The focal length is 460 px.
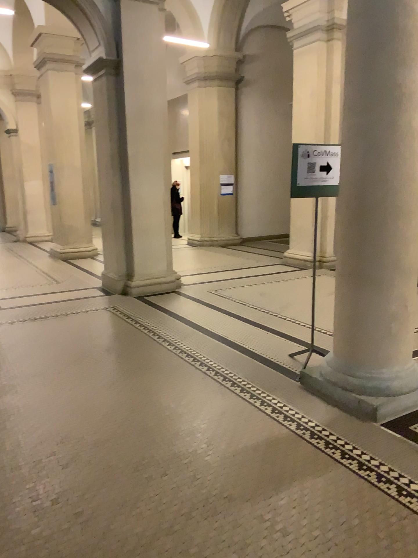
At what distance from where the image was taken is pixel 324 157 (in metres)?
3.56

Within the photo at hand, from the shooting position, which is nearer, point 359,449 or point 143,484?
point 143,484

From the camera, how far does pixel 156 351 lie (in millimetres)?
4340

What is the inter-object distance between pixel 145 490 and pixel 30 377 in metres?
1.83

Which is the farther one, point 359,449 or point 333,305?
point 333,305

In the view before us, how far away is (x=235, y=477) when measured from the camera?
8.02 feet

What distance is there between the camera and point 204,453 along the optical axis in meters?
2.66

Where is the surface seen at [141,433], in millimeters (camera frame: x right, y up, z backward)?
(-414, -1000, -2877)

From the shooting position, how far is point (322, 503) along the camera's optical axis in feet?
7.30

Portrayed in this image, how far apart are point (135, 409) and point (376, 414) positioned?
1.61 m

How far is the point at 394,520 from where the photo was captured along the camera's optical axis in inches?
83.2

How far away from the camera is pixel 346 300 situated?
324 cm

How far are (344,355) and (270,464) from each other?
42.6 inches

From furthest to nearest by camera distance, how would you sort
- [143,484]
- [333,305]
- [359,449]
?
[333,305] → [359,449] → [143,484]

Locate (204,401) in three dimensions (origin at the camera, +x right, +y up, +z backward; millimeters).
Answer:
(-25, -917, -3312)

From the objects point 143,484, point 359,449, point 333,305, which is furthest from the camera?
point 333,305

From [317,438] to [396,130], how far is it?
192 cm

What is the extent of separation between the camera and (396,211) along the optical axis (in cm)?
291

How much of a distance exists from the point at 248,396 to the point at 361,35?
8.30 ft

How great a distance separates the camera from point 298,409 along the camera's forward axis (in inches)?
124

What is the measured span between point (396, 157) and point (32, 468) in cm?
279

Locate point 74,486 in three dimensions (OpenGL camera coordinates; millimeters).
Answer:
(-689, -1094, -2377)
